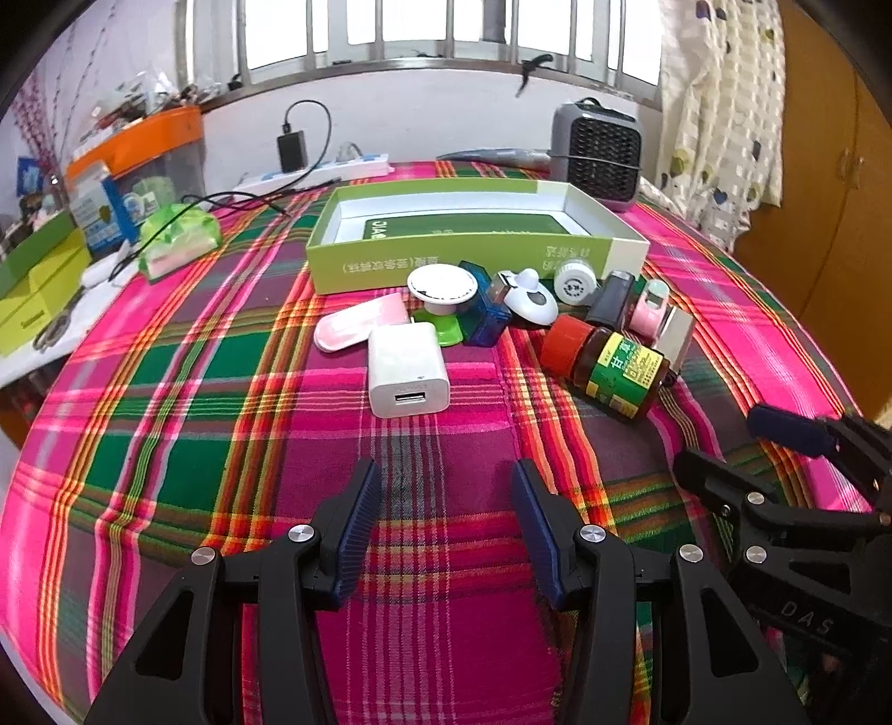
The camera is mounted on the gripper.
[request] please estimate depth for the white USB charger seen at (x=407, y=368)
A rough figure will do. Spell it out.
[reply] Fourteen centimetres
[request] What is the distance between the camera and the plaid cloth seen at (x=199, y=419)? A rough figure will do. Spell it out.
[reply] Fourteen centimetres
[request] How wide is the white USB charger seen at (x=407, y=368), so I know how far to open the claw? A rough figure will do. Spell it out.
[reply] Three centimetres
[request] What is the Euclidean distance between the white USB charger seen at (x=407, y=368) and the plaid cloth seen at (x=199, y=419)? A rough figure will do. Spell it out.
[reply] Eleven centimetres
